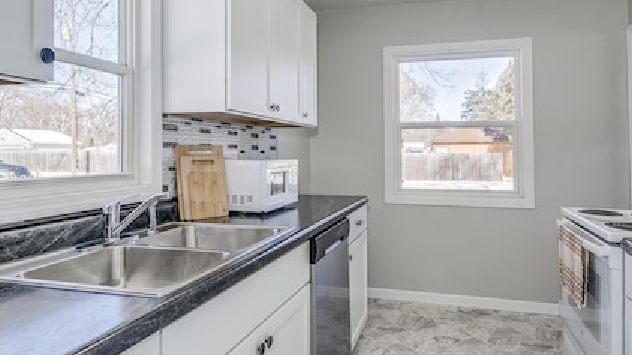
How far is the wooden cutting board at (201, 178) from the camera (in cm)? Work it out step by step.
Edge pixels: (198, 145), (204, 220)
True size ≈ 35.6 cm
Apparent size = sqrt((204 - 198)^2 + (220 - 145)^2) = 75 px
Focal length ≈ 450 px
Depth = focal length * true size / apparent size = 450 * 35.6 / 75 = 213.6 cm
